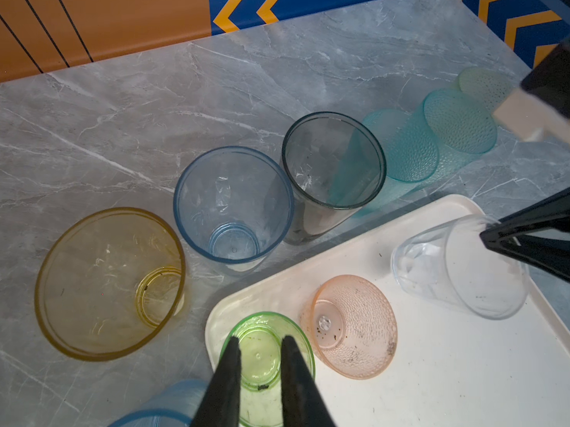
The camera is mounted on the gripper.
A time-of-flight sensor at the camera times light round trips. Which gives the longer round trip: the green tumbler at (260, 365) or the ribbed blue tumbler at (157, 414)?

the green tumbler

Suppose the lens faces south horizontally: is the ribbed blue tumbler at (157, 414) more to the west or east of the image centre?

east

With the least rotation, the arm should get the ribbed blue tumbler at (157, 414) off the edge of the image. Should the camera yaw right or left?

right

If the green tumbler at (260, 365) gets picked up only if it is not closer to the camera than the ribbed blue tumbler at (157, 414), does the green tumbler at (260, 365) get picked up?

yes

